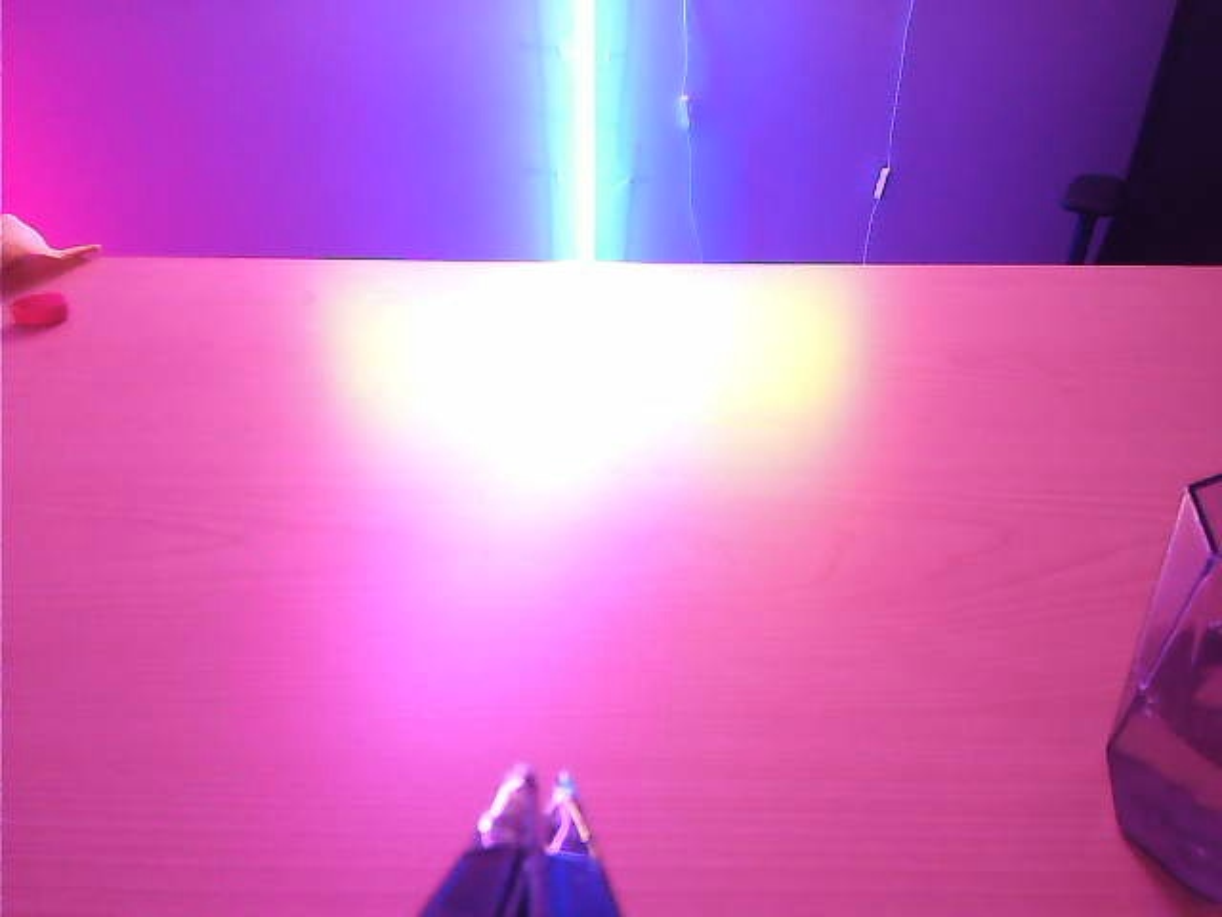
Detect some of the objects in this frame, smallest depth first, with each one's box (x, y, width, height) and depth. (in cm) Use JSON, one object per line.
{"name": "clear glass vase", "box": [1107, 476, 115, 426], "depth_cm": 22.8}
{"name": "black chair", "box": [1062, 174, 63, 92], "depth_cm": 143.7}
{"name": "neon light tube", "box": [571, 0, 27, 262], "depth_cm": 167.7}

